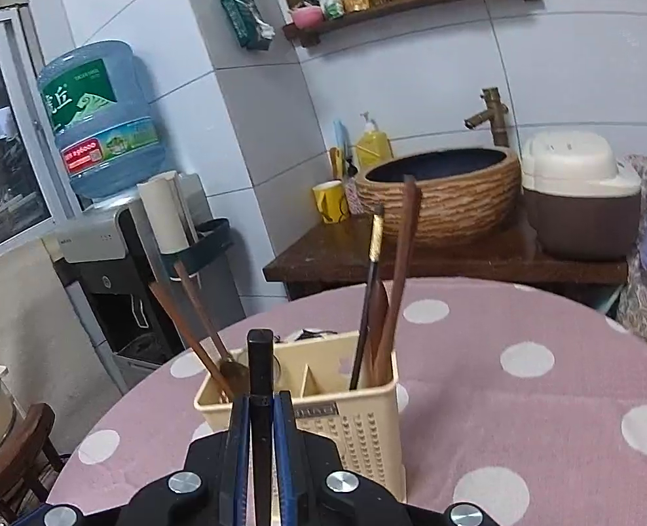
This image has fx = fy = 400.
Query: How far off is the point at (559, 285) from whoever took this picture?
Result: The depth of the point at (559, 285) is 0.646 meters.
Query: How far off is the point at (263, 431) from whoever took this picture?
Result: The depth of the point at (263, 431) is 0.112 meters.
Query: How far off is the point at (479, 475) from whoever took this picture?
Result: The depth of the point at (479, 475) is 0.311 meters.
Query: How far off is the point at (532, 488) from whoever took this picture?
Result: The depth of the point at (532, 488) is 0.279 meters.
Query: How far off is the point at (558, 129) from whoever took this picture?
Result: The depth of the point at (558, 129) is 0.905 meters.
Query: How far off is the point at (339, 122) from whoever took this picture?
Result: The depth of the point at (339, 122) is 1.145 meters.
